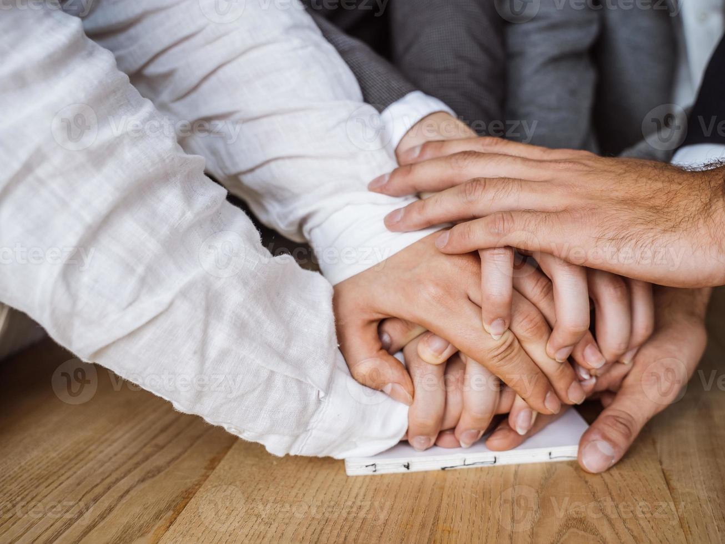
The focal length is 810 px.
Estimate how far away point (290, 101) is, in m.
0.558
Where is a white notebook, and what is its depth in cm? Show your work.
Pixel: (477, 453)
Endpoints: (346, 470), (586, 429)
Apparent size = sqrt((586 - 346)^2 + (470 - 429)^2) = 243 px
Real size: about 15.0 cm
Depth = focal length * real size / apparent size = 810 * 15.0 / 243 = 50.0 cm
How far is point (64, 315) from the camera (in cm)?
40.1
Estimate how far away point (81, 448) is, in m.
0.512
